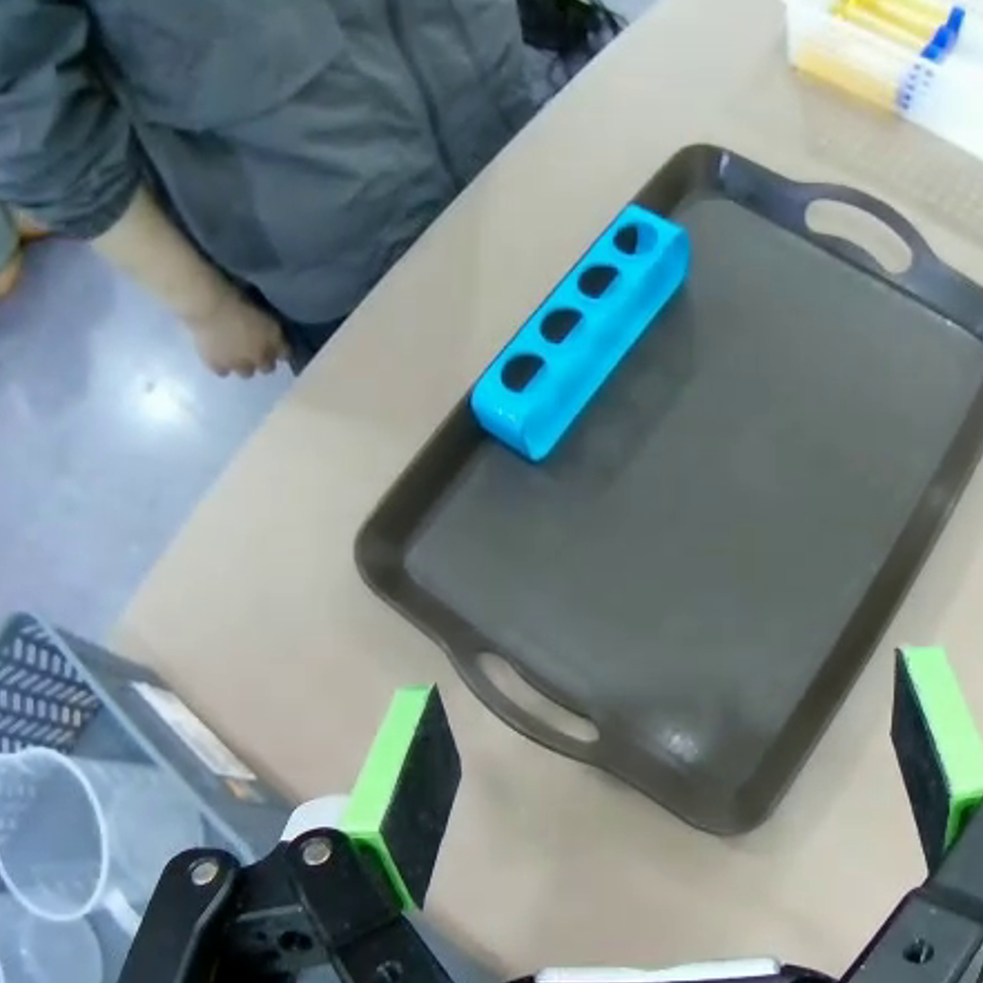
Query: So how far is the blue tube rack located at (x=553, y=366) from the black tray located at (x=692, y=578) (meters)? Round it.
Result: roughly 0.15 m
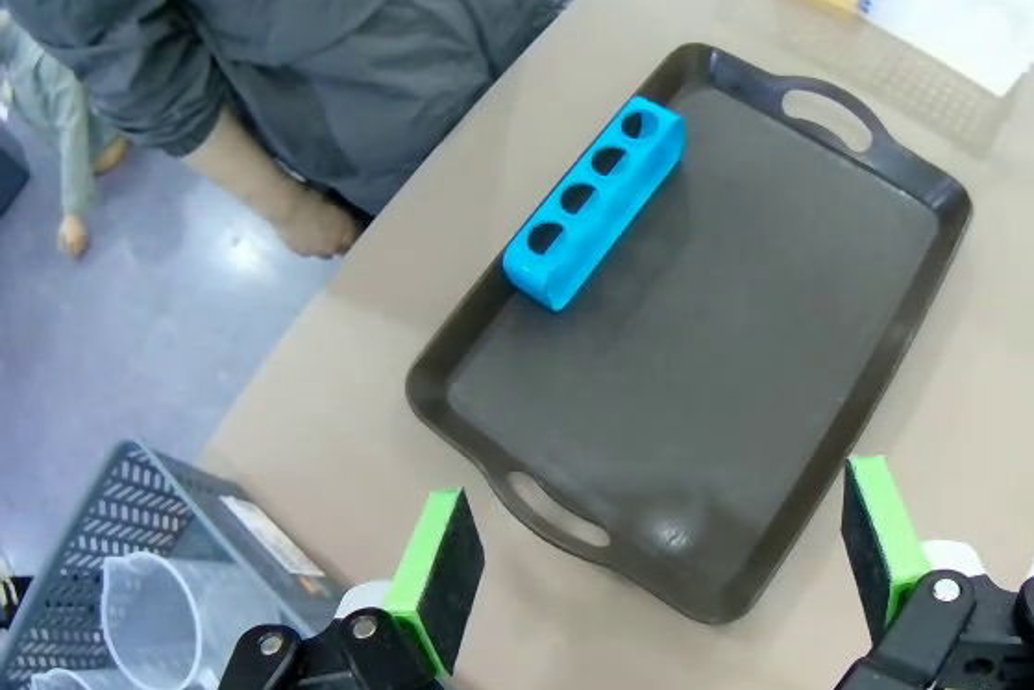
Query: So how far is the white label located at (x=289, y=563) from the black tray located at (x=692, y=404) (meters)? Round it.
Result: roughly 0.30 m
